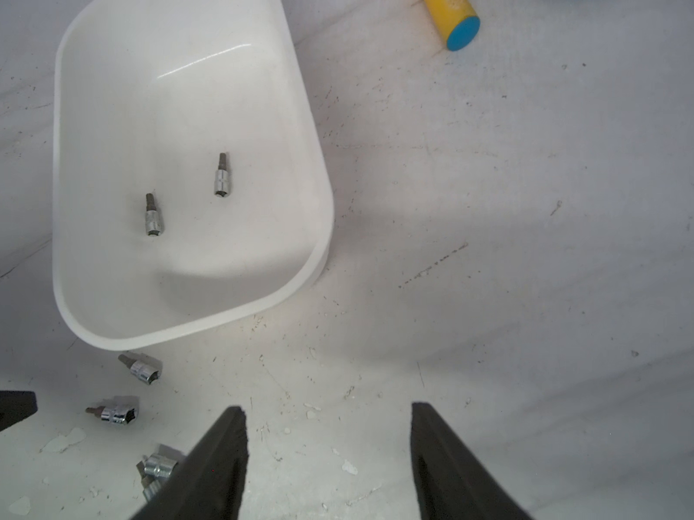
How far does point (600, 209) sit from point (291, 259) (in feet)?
0.687

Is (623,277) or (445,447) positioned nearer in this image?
(445,447)

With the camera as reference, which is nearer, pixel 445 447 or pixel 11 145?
pixel 445 447

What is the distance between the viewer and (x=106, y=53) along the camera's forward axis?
0.705 feet

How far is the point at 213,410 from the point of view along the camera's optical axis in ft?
0.641

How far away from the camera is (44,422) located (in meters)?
0.202

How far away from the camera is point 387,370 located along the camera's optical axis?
193 mm

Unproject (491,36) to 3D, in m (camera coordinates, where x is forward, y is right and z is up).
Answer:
(0.240, 0.115, 0.168)

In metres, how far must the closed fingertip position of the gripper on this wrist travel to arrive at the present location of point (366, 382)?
0.101

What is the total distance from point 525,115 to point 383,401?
215mm

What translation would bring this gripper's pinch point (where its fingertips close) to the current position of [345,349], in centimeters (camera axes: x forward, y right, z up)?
(10.2, 0.5, -0.7)

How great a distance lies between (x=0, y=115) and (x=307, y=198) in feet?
1.133

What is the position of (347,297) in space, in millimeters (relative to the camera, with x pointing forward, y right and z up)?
(205, -1, -24)

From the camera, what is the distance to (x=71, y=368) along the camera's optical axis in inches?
8.22

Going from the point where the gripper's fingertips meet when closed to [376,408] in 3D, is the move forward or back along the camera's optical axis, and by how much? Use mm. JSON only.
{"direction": "forward", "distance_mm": 93}

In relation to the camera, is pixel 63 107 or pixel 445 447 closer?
pixel 445 447

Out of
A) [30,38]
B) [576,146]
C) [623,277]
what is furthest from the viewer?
[30,38]

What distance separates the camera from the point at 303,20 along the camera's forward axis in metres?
0.261

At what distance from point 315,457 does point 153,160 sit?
0.823ft

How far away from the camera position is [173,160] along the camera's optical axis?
0.236 m

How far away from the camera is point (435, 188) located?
0.217 meters

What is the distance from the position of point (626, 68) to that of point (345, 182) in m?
0.217

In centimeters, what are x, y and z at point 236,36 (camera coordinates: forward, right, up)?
(24.3, -9.7, 18.2)

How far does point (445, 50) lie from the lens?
241mm

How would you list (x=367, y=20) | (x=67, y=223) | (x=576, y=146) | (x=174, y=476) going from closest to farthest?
(x=174, y=476)
(x=67, y=223)
(x=576, y=146)
(x=367, y=20)

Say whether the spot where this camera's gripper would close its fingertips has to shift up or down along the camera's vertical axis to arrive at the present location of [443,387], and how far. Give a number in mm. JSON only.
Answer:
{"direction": "down", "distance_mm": 25}

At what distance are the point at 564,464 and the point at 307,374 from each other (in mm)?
154
